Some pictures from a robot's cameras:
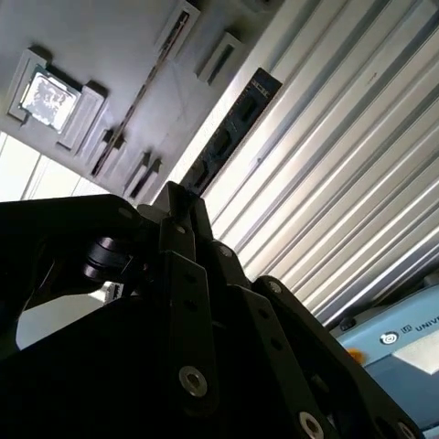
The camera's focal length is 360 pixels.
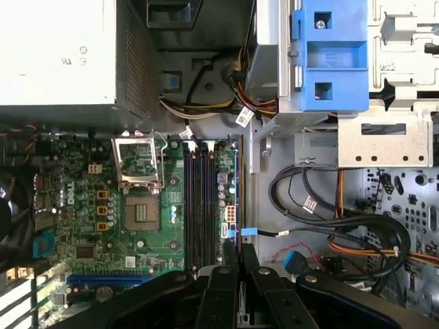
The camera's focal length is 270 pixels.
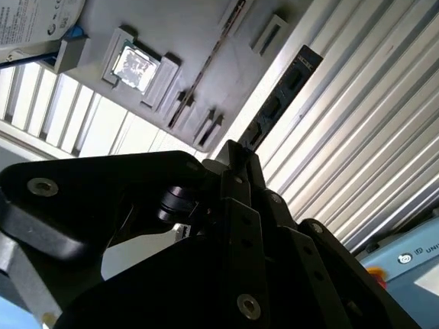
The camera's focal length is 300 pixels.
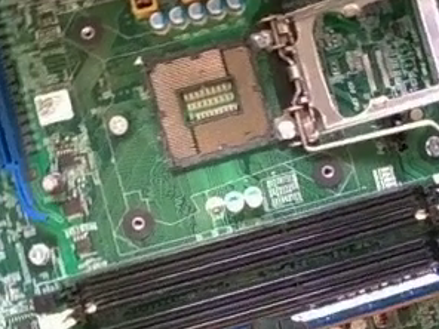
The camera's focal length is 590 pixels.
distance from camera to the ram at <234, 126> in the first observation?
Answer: It's roughly 13.8 cm from the lens.
